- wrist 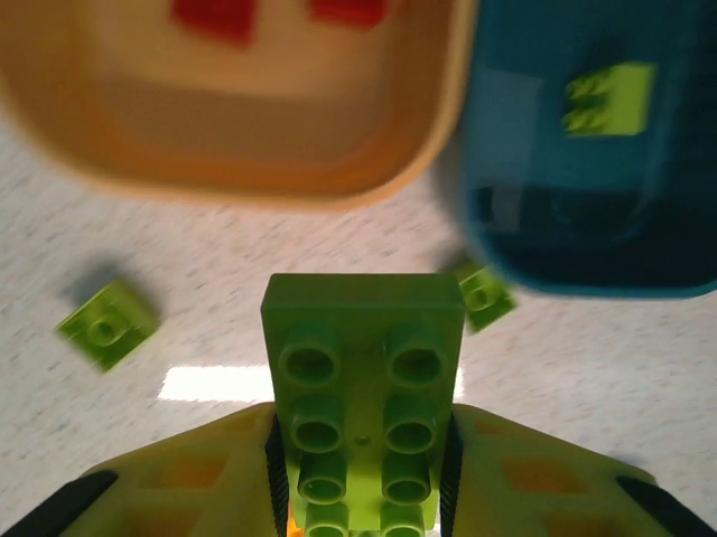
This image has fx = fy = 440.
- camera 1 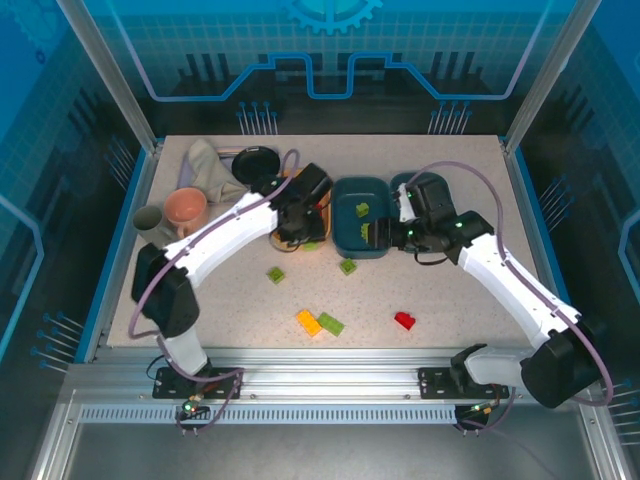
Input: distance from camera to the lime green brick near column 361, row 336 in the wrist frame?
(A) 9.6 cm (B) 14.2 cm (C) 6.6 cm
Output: C
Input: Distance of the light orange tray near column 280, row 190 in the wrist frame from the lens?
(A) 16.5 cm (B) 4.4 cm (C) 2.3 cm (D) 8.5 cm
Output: A
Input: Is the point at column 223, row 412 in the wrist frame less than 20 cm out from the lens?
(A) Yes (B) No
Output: B
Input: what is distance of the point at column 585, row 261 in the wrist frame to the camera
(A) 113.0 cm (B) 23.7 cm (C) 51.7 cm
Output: B
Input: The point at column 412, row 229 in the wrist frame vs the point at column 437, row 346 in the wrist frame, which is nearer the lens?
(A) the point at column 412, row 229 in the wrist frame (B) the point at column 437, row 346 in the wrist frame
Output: B
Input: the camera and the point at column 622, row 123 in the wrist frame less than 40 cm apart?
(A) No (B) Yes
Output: B
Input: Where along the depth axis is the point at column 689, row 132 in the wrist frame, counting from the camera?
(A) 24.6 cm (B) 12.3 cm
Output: A
